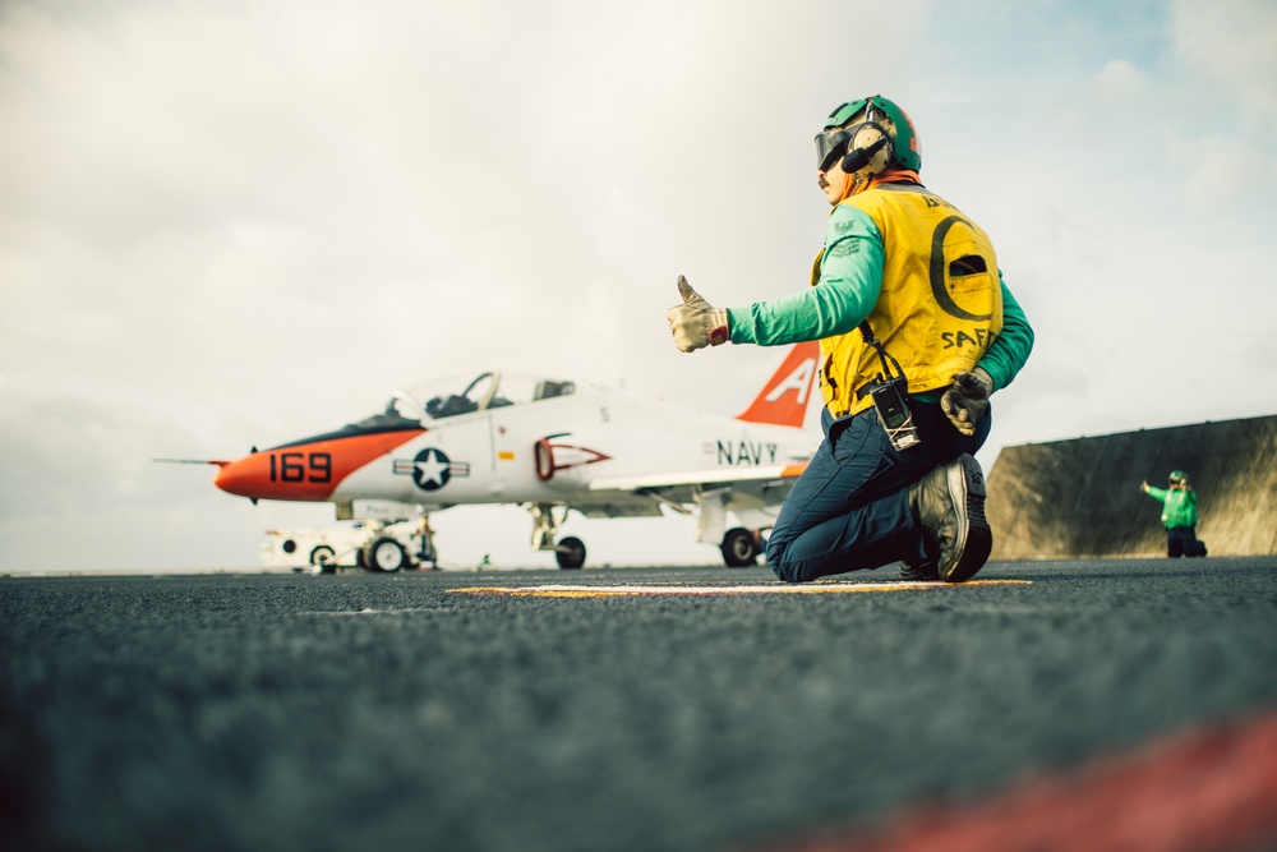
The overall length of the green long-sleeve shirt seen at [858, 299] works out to 0.75 m.
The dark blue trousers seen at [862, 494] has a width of 0.48 m.
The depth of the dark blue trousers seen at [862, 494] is 2.99 m.
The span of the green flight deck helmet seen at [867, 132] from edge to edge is 0.22 m.
